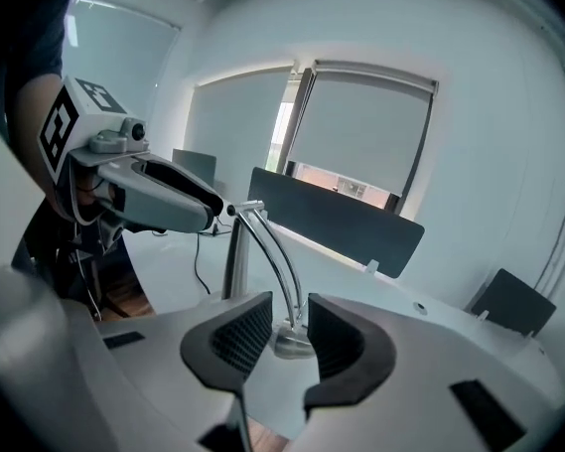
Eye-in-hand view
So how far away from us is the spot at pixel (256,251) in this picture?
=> about 525mm
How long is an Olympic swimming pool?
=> 50 metres
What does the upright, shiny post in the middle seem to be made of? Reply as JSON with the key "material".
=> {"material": "metal"}
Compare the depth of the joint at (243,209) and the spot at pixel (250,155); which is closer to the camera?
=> the joint at (243,209)
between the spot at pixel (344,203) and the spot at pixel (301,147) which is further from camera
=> the spot at pixel (301,147)
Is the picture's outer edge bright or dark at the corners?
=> The corners are darkened, as with a wide-angle lens.
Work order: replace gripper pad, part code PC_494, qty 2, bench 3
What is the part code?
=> PC_494
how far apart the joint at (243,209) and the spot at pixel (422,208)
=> about 668mm
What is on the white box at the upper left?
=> Black-and-white square marker patterns
